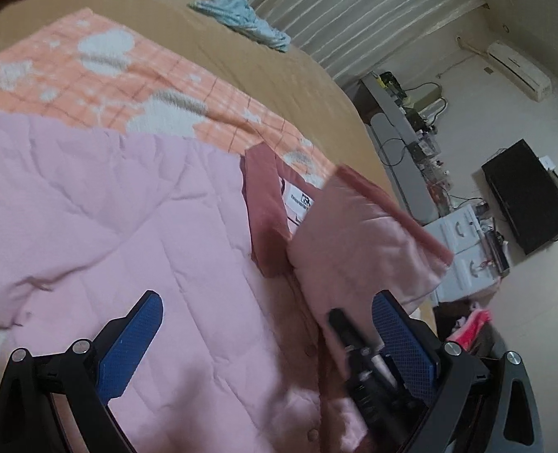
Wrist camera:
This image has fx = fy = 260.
please estimate depth for the lifted sleeve at pixel <361, 246>
Answer: approximately 214 millimeters
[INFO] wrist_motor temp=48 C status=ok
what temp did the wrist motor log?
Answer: The wrist motor logged 48 C.
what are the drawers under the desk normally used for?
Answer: They're used for storing things.
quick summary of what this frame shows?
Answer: A black gripper is holding up part of a pink garment laid out on a bed, with a cluttered desk and drawers in the background.
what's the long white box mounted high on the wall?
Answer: It looks like a wall-mounted air conditioner.
Find the distance between the dark pink collar at pixel <265, 212> and the camera.
Answer: approximately 297 millimeters
